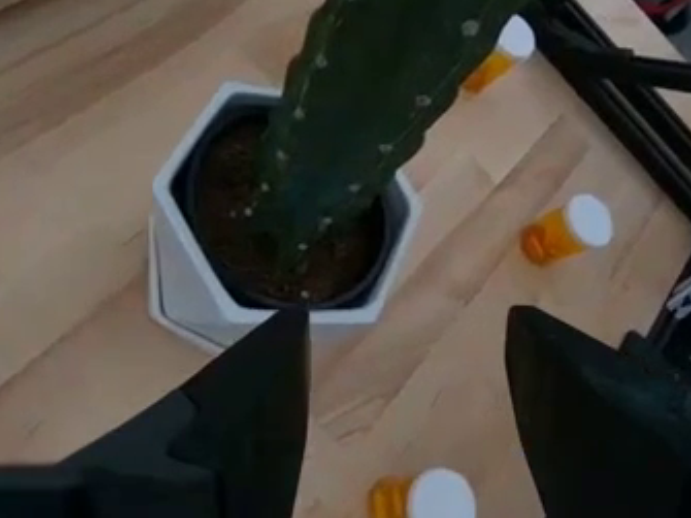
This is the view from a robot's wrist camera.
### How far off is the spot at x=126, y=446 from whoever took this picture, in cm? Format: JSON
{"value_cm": 6}

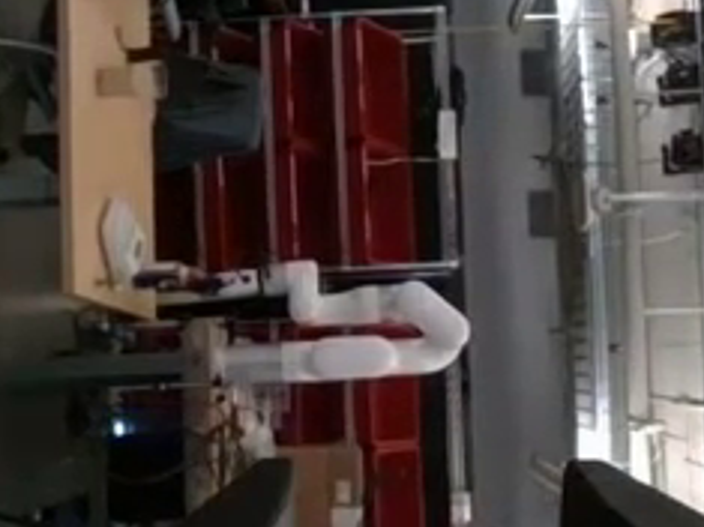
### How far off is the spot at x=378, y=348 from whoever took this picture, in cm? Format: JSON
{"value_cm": 227}

